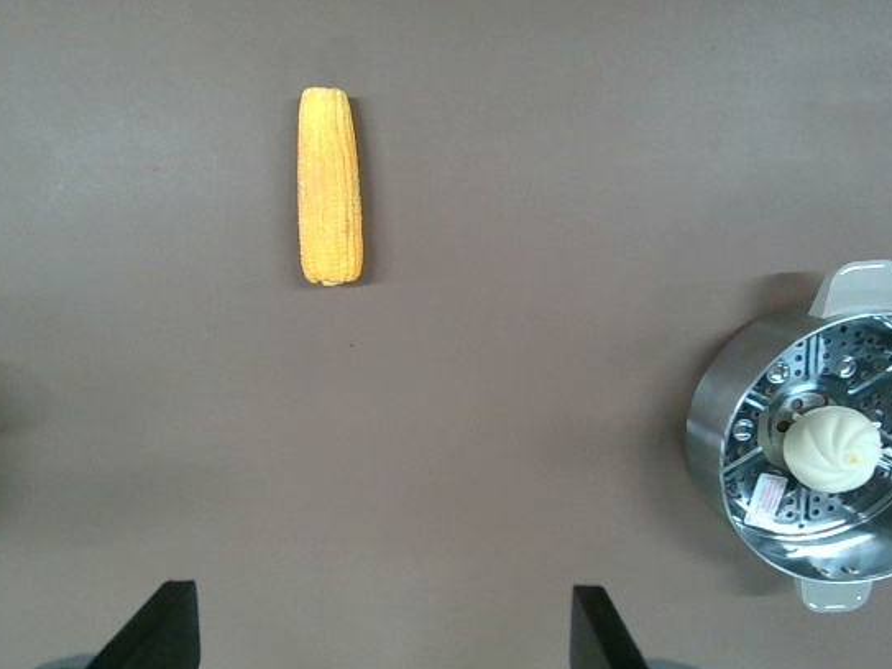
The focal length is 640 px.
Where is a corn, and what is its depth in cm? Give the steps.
Pixel: (327, 168)
Opposite edges: (324, 89), (332, 284)
Apparent span = sqrt((332 - 324)^2 + (284 - 89)^2) = 195 px
Physical span: about 15.2 cm
Depth = focal length * physical span / apparent span = 640 * 15.2 / 195 = 49.9 cm
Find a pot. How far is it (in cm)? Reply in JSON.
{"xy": [873, 359], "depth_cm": 57.8}
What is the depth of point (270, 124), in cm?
53.0
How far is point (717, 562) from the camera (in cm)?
63.4
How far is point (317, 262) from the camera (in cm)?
51.7
